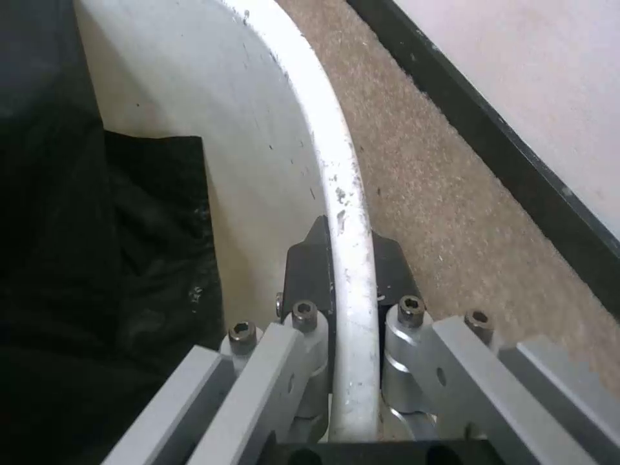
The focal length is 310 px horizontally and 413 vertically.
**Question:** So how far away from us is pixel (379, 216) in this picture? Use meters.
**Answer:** Pixel (379, 216) sits about 0.407 m away.

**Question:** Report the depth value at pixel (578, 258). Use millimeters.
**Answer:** 351 mm from the camera.

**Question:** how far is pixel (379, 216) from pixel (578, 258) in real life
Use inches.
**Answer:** Straight line: 8.9 in.

